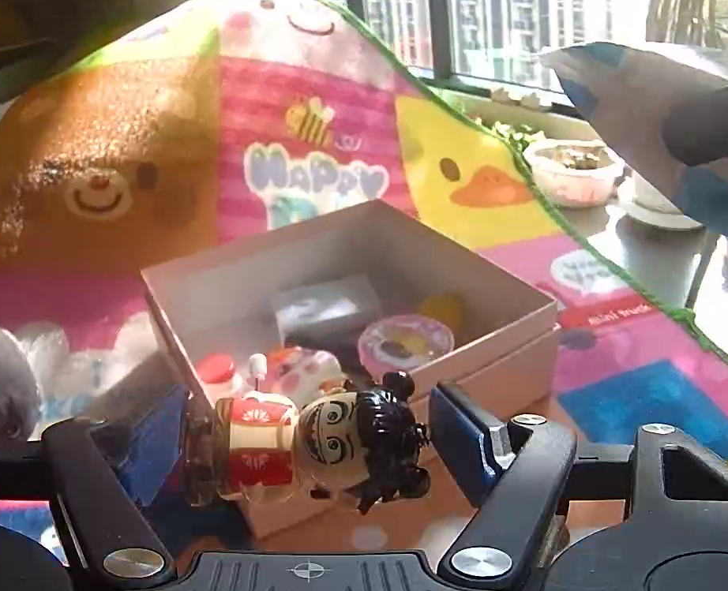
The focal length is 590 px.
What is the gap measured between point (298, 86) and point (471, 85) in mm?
2269

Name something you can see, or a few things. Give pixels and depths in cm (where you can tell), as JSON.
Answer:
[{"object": "little doll keychain", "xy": [313, 450]}, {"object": "play mat", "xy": [116, 121], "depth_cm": 43.6}, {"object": "open box", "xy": [494, 350], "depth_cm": 31.2}]

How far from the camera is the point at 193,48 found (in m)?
0.48

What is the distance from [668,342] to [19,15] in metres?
1.07

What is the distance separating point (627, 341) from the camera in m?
0.40

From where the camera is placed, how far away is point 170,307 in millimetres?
409

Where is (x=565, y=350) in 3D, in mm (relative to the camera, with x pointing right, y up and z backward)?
(142, -40, -399)

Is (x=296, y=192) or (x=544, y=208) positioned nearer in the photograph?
(x=296, y=192)

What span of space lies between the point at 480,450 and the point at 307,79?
1.577ft

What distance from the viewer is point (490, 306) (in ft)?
1.25

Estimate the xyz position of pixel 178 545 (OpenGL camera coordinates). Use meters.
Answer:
(-0.093, -0.132, -0.278)

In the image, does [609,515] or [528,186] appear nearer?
[609,515]

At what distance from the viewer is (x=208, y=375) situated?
327 mm

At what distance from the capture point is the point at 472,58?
2696 millimetres

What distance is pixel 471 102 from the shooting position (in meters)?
2.54

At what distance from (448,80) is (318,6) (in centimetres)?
235.9

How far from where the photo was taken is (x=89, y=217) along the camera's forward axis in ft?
1.37
